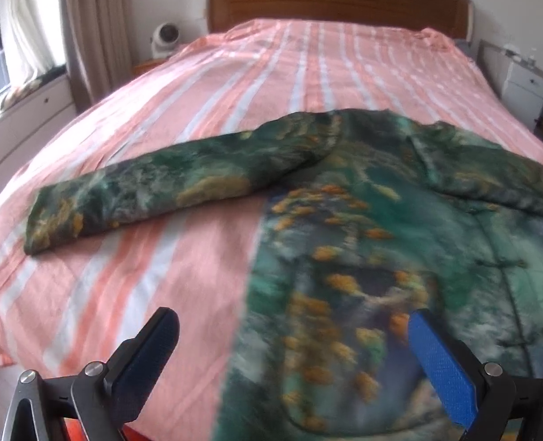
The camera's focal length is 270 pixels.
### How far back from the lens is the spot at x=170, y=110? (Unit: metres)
It's about 0.574 m away.

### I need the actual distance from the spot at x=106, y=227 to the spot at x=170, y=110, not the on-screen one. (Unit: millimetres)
Roughly 373 mm.

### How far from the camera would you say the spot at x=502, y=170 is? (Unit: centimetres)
32.4 cm.

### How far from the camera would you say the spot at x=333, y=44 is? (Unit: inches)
45.0 in, roughly.

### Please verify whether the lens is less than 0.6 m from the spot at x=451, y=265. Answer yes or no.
yes

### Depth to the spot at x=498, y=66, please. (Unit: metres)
I'd say 1.137 m.

